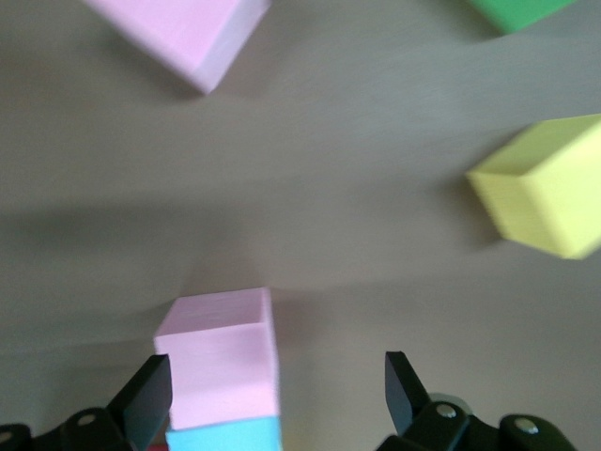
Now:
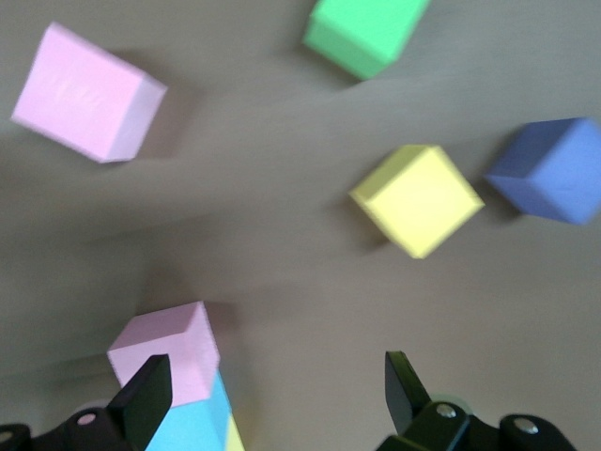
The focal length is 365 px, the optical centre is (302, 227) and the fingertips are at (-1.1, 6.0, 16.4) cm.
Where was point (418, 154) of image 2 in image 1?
[592, 125]
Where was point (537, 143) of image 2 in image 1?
out of view
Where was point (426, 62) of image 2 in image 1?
[591, 20]
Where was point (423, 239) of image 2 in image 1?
[585, 233]
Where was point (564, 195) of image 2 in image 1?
out of view
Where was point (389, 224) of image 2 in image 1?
[549, 208]
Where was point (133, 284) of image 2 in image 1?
[186, 255]
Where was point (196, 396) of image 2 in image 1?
[262, 412]
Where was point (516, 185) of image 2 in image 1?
out of view
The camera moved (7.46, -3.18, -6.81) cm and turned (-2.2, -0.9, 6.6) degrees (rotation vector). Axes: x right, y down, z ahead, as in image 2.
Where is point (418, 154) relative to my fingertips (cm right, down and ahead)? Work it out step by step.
Same point in image 1: (592, 125)
Lens distortion: small
Without the rotation = (592, 125) rotated by (2.2, 0.9, -6.6) degrees = (591, 74)
Shift in x = 591 - 418 = 173 px
Pixels from centre = 591 - 302 = 289 px
Depth = (focal length · move right - pixels from centre · move ahead) / shift = (365 · 7.46 - 289 · (-6.81)) / 173 = (2722.9 - (-1968.09)) / 173 = 4690.99 / 173 = 27.1 cm
Right of the camera = (x - centre x) · depth / focal length = (418 - 302) · 27.1 / 365 = 8.6 cm
Down from the camera = (y - centre y) · depth / focal length = (154 - 227) · 27.1 / 365 = -5.4 cm
From the fingertips = (right, down, depth) - fingertips = (8.6, -5.4, 27.1) - (-1.1, 6.0, 16.4) = (9.7, -11.4, 10.7) cm
If I closed now, would that point be between the fingertips? no
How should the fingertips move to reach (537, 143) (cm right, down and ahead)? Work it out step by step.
Same point in image 1: out of view, so can't triangulate
Depth by eye ≈ 29.0 cm
Right of the camera ≈ 18.9 cm
Down from the camera ≈ -6.7 cm
From the fingertips = (right, down, depth) - fingertips = (18.9, -6.7, 29.0) - (-1.1, 6.0, 16.4) = (20.0, -12.7, 12.6) cm
If I closed now, would that point be between the fingertips? no
